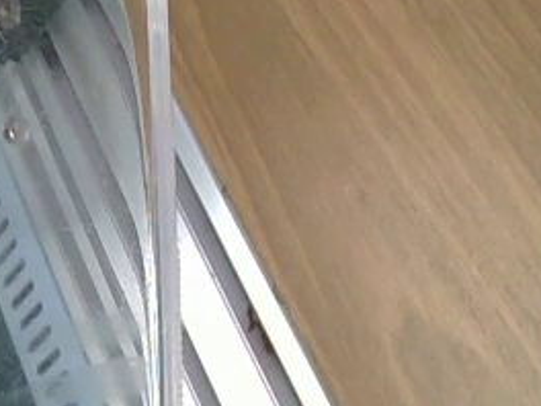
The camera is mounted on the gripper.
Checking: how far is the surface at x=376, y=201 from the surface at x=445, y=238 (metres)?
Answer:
around 0.024 m
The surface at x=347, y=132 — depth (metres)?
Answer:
around 0.244 m
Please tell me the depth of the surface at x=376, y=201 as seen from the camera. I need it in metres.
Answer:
around 0.237 m
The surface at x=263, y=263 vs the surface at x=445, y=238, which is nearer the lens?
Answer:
the surface at x=445, y=238
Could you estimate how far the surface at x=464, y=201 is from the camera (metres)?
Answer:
around 0.222 m
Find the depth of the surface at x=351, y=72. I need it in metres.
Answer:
around 0.245 m
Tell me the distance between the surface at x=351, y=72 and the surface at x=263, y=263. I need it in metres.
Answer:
around 0.064 m
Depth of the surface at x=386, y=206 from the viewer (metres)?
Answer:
around 0.235 m
